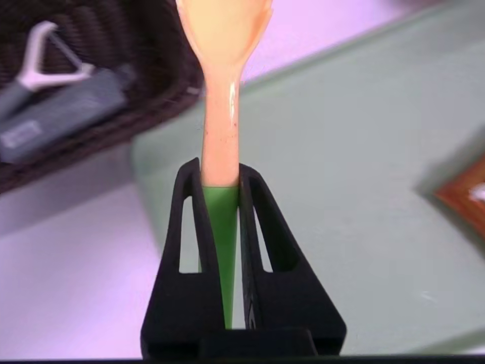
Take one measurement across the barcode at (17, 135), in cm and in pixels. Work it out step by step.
Real span ≈ 3.8 cm
Endpoints: (2, 143), (39, 126)
Span in the image = √((39 - 2)² + (143 - 126)²) = 41 px
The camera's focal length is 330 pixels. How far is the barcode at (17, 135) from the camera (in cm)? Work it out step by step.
Depth = focal length × real span / span in the image = 330 × 3.8 / 41 = 30.6 cm
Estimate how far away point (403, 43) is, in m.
0.283
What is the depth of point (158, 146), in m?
0.306
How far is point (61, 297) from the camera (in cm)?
30.9
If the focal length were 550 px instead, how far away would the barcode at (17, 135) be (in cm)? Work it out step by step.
Depth = focal length × real span / span in the image = 550 × 3.8 / 41 = 51.0 cm
